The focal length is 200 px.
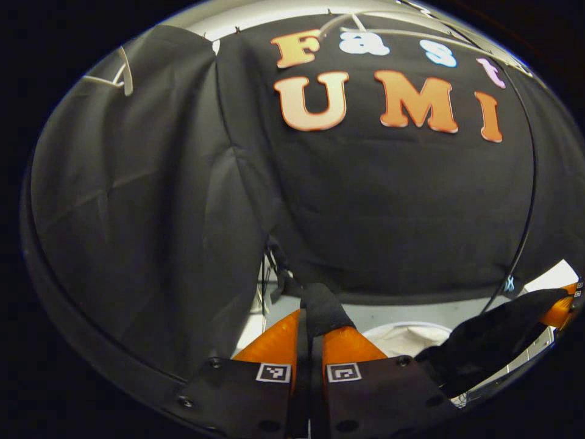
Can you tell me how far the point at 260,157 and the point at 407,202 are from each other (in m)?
0.692

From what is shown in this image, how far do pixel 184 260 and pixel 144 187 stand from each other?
324 millimetres

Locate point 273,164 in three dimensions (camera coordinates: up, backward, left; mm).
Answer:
(291, -874, 90)

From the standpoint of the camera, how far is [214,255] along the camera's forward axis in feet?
2.436

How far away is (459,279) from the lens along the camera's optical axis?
71.4 cm

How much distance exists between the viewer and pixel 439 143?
0.569m

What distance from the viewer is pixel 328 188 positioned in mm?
790

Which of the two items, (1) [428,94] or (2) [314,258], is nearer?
(1) [428,94]

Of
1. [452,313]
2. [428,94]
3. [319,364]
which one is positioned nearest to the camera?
[319,364]

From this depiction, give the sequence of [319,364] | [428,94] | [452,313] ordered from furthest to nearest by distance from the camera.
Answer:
1. [452,313]
2. [428,94]
3. [319,364]

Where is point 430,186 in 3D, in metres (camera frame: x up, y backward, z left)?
(0.159, -0.657, -0.573)

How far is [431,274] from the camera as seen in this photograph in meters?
0.787

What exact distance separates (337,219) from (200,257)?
592mm

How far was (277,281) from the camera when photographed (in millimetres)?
954

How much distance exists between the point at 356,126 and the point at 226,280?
0.894 metres

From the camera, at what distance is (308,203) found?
33.74 inches

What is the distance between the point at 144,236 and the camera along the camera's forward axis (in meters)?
0.473

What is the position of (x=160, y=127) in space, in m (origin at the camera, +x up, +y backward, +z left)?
(0.356, -0.482, 0.462)

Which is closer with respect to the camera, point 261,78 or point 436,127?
point 436,127

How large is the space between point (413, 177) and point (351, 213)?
1.038 ft

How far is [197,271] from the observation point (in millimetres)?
663

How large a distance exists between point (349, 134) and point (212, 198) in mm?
620

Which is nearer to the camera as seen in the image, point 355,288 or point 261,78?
point 261,78
